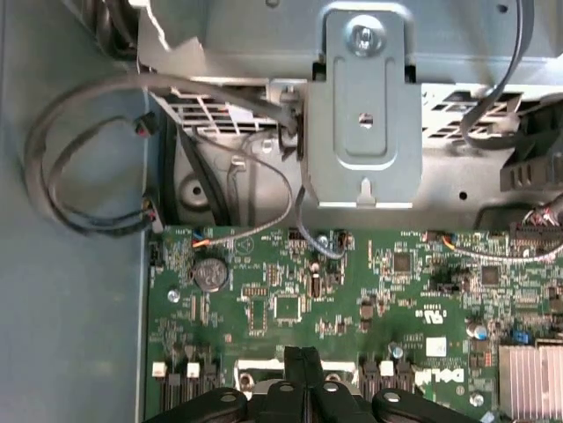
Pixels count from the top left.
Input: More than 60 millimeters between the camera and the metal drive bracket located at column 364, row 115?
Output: yes
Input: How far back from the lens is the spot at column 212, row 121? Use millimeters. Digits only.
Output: 208
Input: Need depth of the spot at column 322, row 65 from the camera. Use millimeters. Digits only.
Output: 151
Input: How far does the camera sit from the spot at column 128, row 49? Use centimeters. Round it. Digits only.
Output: 17
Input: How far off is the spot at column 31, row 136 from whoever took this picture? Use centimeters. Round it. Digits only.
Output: 11
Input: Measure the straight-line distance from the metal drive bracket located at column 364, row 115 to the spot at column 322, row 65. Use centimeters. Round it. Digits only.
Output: 3
